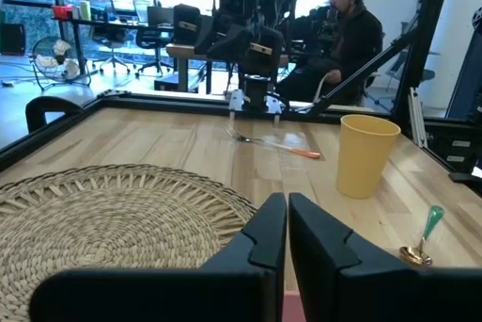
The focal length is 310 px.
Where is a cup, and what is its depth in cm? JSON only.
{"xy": [369, 134], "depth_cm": 39.0}
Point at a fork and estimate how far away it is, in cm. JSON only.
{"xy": [313, 155], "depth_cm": 57.1}
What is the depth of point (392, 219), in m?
0.41
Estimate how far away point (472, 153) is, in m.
0.79
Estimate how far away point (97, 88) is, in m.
3.60
